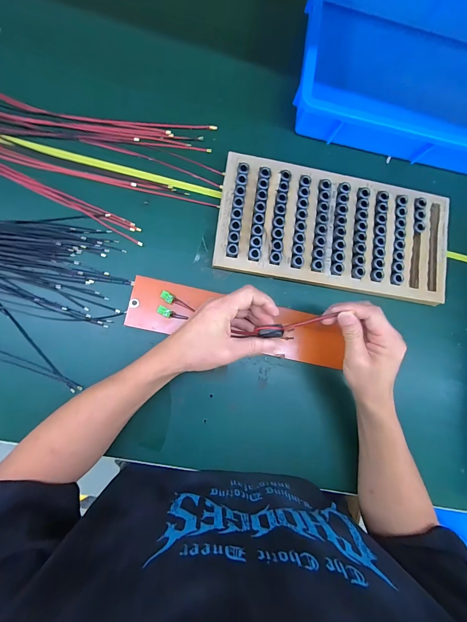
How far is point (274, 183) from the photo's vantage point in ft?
1.426

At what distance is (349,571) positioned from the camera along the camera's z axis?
0.252m

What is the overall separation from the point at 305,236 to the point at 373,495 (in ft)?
1.169

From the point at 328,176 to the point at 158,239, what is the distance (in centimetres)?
27.2

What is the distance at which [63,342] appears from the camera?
0.396 meters

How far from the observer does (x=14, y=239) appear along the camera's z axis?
1.303 feet

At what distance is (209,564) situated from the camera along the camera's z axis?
9.24 inches

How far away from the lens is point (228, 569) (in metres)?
0.231

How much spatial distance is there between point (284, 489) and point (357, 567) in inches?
4.63

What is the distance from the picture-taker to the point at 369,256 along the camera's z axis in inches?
17.33

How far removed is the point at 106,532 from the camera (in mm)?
286

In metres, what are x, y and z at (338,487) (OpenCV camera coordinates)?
(0.144, 0.245, 0.410)

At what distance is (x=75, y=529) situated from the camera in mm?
283

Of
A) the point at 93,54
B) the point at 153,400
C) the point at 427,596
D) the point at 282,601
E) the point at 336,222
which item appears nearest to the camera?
the point at 282,601

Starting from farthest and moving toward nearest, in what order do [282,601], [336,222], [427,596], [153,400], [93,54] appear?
[93,54]
[336,222]
[153,400]
[427,596]
[282,601]

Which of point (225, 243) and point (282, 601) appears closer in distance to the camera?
point (282, 601)

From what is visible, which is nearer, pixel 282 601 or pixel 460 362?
pixel 282 601

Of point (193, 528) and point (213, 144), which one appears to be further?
point (213, 144)

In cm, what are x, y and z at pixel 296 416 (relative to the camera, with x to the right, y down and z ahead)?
(8.9, 15.0, 42.1)

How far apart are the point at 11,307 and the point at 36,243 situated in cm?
9.1

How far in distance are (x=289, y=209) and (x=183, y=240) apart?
0.162 m

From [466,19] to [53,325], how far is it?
0.818m

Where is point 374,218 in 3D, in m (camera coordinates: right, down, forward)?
(0.213, -0.141, 0.450)
